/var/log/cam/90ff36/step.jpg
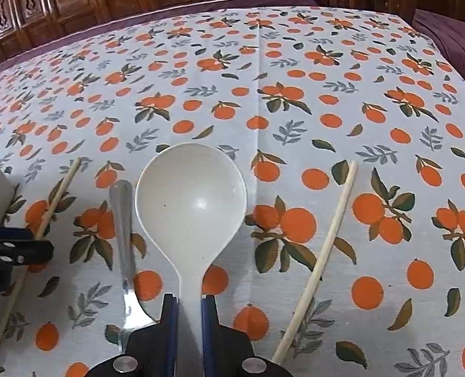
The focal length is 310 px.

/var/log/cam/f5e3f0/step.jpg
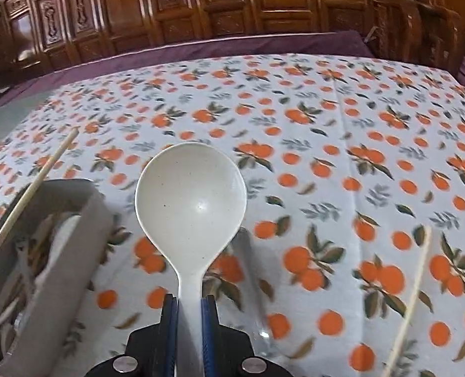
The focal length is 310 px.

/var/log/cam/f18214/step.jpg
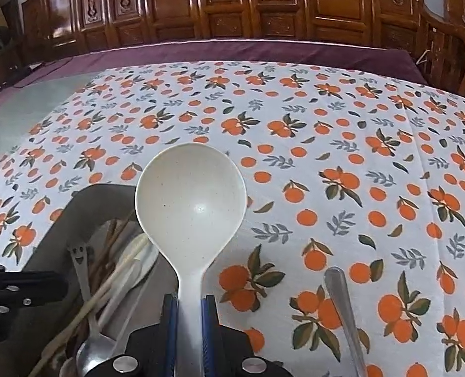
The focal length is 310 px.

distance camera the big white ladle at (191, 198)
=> 15.2 cm
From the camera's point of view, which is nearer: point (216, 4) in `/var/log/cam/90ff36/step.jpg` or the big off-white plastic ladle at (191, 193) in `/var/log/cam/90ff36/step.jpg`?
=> The big off-white plastic ladle at (191, 193) in `/var/log/cam/90ff36/step.jpg`
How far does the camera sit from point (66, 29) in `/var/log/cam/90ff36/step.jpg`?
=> 116.6 cm
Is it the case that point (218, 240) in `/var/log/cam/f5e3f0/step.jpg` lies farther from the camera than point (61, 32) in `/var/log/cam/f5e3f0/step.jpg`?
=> No
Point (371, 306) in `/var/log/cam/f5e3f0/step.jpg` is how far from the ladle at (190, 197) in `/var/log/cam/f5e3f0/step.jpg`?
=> 16.9 cm
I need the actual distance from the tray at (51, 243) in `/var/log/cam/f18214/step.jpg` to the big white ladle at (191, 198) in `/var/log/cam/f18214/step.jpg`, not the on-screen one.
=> 18.2 cm
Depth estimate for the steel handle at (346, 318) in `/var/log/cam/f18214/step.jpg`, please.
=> 22.2 cm
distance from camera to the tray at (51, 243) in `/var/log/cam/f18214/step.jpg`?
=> 24.9 cm
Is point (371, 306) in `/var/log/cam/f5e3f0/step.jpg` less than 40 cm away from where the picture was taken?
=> Yes
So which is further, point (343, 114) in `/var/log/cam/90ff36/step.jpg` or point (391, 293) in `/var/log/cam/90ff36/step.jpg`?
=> Point (343, 114) in `/var/log/cam/90ff36/step.jpg`
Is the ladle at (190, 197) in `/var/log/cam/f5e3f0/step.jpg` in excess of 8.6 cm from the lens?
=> Yes
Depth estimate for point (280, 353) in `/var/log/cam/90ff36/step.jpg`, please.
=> 14.7 cm
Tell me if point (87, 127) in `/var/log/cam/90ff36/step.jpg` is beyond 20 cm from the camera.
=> Yes
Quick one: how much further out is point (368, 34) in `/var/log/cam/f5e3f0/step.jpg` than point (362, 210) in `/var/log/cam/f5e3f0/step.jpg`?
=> 65.3 cm
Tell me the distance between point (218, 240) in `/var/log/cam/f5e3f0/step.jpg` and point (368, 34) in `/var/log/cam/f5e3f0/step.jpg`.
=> 111.7 cm
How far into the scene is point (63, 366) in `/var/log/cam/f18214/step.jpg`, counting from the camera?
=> 18.9 cm
